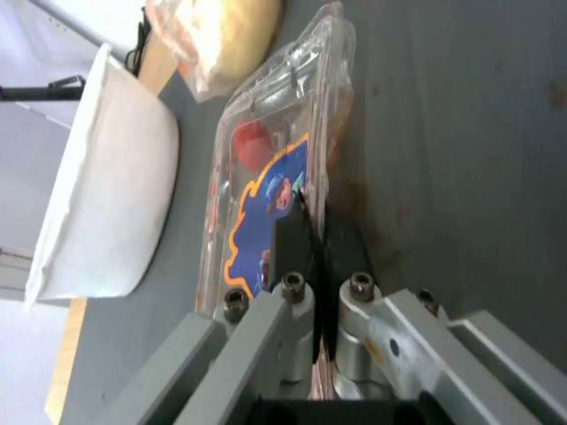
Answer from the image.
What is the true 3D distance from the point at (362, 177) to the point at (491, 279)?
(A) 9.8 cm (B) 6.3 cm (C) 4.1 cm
(B) 6.3 cm
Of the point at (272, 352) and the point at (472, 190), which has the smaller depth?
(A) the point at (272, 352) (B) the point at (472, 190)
(A) the point at (272, 352)
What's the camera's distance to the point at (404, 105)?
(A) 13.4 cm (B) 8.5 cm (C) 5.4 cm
(A) 13.4 cm
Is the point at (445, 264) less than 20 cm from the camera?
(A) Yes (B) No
(A) Yes
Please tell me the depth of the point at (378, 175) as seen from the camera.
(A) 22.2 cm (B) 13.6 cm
(B) 13.6 cm
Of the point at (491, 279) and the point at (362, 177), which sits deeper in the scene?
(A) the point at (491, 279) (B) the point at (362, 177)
(B) the point at (362, 177)
